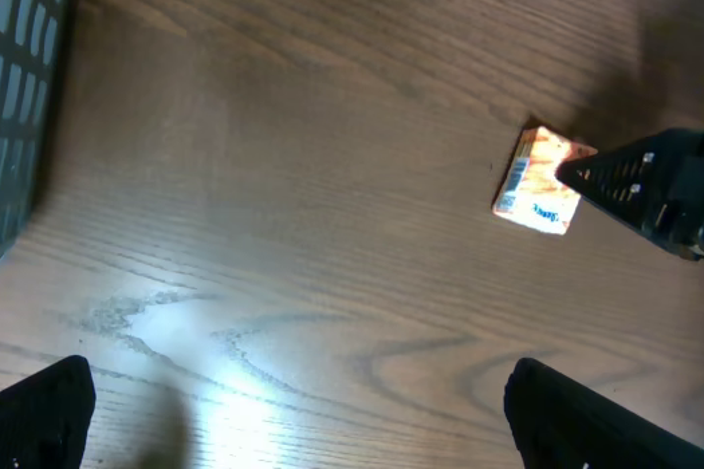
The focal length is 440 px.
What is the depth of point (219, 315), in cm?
33.5
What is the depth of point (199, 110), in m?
0.315
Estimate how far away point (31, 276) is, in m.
0.310
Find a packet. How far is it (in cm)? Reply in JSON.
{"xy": [535, 188], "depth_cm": 34.1}
